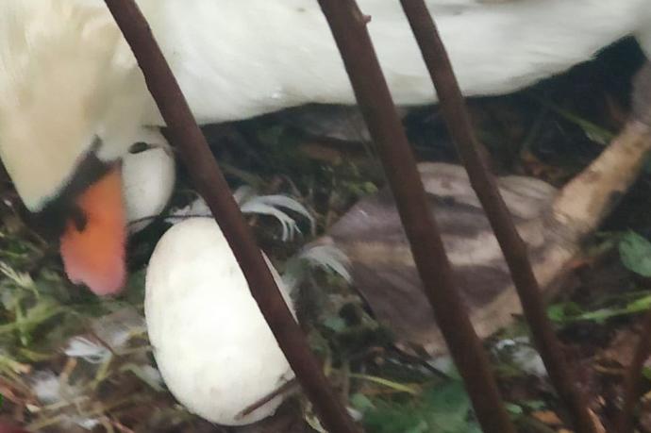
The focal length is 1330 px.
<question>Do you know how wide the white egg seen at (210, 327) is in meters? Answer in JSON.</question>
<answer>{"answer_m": 0.075}</answer>
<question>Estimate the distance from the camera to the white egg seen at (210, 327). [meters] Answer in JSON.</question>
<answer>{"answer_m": 0.687}</answer>
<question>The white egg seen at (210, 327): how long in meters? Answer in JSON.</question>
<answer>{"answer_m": 0.108}</answer>
